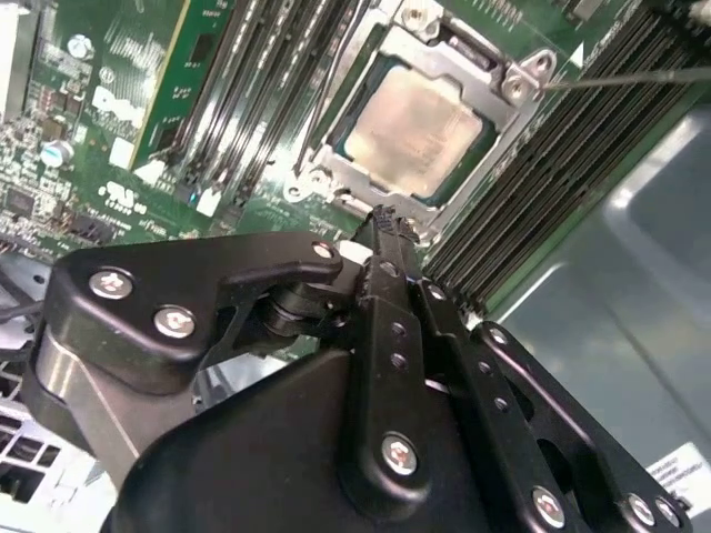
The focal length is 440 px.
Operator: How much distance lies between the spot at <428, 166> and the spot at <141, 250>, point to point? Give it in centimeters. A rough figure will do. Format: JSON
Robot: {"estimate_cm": 12}
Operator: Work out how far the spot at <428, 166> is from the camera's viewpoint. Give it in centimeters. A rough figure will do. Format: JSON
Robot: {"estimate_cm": 18}
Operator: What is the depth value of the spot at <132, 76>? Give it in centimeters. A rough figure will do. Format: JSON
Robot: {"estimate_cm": 16}
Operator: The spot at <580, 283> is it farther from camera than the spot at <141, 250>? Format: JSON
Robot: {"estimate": true}
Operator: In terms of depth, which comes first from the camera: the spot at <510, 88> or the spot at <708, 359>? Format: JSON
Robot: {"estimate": "spot at <708, 359>"}
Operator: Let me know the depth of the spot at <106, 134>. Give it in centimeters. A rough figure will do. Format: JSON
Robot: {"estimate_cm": 18}
